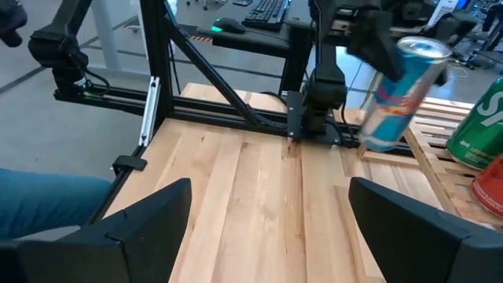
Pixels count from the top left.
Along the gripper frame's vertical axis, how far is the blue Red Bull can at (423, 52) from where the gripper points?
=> Up: 52mm
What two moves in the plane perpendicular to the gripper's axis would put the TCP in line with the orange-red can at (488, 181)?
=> Right: 260mm, down: 85mm
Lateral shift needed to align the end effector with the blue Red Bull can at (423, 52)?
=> Right: 170mm
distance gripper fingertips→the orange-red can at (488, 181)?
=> ~314mm
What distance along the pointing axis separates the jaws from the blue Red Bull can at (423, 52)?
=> ~183mm
